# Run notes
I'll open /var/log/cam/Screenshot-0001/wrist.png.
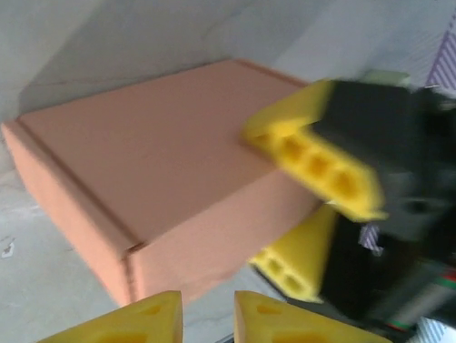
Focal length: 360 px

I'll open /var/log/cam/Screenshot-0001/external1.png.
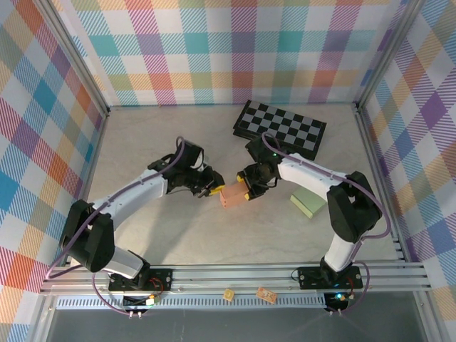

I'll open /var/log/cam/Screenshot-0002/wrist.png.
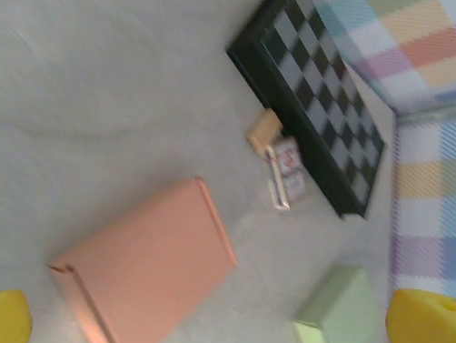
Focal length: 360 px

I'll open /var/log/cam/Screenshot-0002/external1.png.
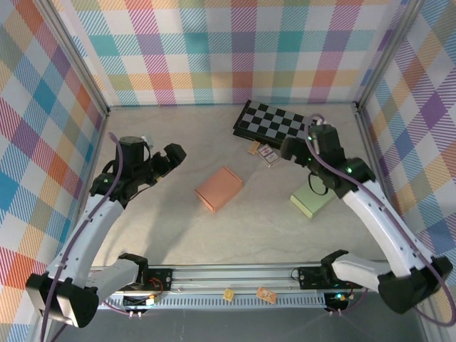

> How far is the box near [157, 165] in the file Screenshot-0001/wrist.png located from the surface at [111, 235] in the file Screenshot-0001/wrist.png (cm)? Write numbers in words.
four centimetres
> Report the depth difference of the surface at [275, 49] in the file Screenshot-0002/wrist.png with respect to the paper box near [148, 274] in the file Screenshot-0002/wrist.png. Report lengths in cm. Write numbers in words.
seventeen centimetres
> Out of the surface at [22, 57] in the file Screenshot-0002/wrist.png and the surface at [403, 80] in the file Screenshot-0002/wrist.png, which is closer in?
the surface at [22, 57] in the file Screenshot-0002/wrist.png
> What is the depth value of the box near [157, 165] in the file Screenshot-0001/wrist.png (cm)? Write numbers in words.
thirteen centimetres
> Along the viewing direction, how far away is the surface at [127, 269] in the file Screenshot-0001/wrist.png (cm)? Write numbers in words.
ten centimetres
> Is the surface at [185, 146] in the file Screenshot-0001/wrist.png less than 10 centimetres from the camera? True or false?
false
